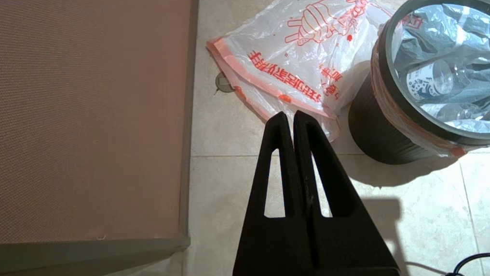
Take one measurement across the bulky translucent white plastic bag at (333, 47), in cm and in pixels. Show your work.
Actual size ≈ 41.2 cm
Edge pixels: (250, 104), (390, 10)
Apparent size = √((390 - 250)² + (104 - 10)²) = 169 px
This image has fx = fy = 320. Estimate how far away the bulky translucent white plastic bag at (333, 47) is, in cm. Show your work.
Depth = focal length · actual size / apparent size = 320 · 41.2 / 169 = 78.0 cm
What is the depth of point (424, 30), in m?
0.51
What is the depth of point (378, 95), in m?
0.47
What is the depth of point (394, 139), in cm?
55.9
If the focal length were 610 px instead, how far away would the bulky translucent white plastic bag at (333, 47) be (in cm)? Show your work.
Depth = focal length · actual size / apparent size = 610 · 41.2 / 169 = 148.7 cm
